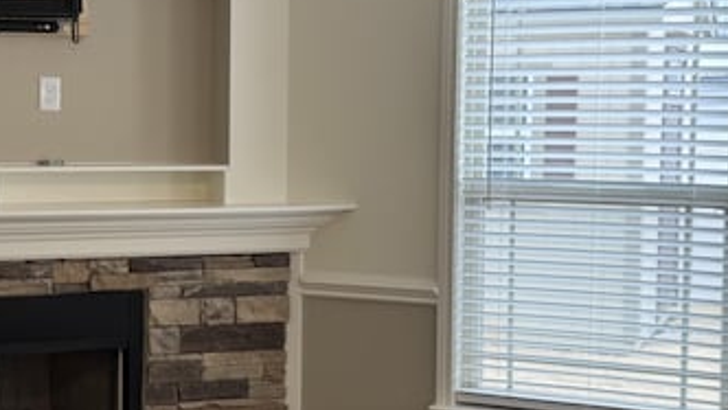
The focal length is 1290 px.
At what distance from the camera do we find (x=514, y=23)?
4.15 metres

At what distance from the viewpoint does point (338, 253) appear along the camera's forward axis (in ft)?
14.4

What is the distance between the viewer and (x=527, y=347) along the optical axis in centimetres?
421

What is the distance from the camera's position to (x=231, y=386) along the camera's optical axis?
4.34m

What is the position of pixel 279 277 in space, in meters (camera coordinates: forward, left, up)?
(4.39, 0.29, -0.25)

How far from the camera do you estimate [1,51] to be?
4.09m

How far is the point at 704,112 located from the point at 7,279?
85.6 inches

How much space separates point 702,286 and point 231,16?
1.73 metres

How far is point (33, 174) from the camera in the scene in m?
4.10

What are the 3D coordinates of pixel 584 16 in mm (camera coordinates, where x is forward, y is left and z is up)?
(4068, -674, 580)

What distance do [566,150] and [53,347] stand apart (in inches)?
68.6

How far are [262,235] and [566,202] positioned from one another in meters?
0.99

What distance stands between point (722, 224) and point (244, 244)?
149cm

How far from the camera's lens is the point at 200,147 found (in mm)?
4434

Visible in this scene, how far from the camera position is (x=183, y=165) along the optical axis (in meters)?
4.31

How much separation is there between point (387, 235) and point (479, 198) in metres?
0.33

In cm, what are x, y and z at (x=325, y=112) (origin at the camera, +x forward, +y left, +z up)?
(439, 13, 31)

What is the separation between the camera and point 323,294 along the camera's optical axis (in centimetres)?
440
